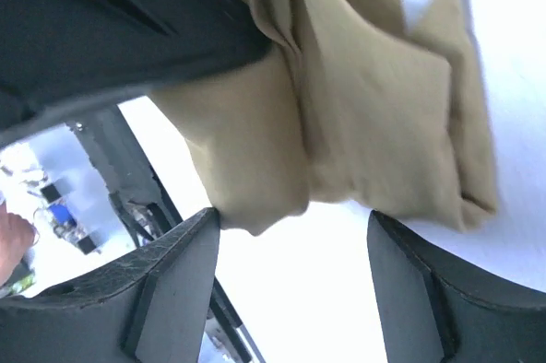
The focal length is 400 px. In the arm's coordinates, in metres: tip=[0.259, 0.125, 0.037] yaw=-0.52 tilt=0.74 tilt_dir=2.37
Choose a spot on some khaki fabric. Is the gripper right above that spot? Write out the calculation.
Khaki fabric: at (347, 120)
Spot straight below the gripper: (291, 219)
Offset right in the image ~ 0.012 m
Offset up in the image ~ 0.044 m
Image right, in the arm's axes = (cos(yaw), sin(yaw)) = (cos(-0.52), sin(-0.52)) = (0.868, -0.497)
Image up, in the arm's axes = (-sin(yaw), cos(yaw)) = (0.497, 0.868)
Move = offset right * image right + offset up * image up = 0.012 * (0.868, -0.497) + 0.044 * (0.497, 0.868) = (0.032, 0.032) m
Target = tip + move = (0.259, 0.125) + (0.032, 0.032) = (0.291, 0.157) m
Length of the move = sqrt(0.032**2 + 0.032**2) = 0.045 m
Lined up (within 0.02 m)? 0.045 >= 0.02, so no
